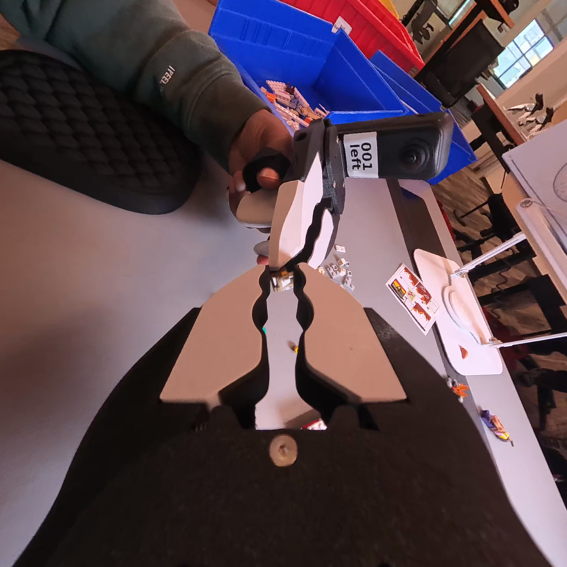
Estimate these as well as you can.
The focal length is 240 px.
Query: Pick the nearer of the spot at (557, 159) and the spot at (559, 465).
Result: The spot at (557, 159)
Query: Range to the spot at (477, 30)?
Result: 2.608 metres
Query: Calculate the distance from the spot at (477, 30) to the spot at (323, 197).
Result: 4.177 metres
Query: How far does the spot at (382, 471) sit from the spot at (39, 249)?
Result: 0.246 metres
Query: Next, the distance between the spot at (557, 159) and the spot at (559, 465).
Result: 1.849 metres
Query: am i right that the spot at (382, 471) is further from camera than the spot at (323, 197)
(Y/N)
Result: N
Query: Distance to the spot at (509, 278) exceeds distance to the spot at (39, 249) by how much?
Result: 2.564 metres
